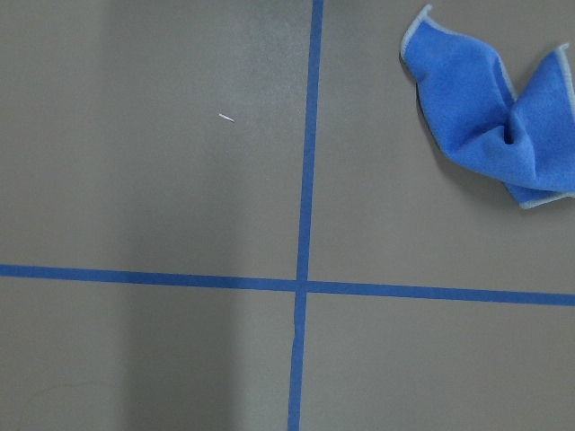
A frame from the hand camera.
### Tell me if the spot at (x=430, y=148) is nearer to the camera than 180 mm. Yes or no?
no

### What is the distance between the camera and the spot at (x=92, y=244)? I need it in mm.
359

### Tell me how far it is between the spot at (x=92, y=244) and the spot at (x=463, y=307). I need it in mm.
324

### At what distance from the camera does the spot at (x=368, y=65) appear? I need it in mm.
376

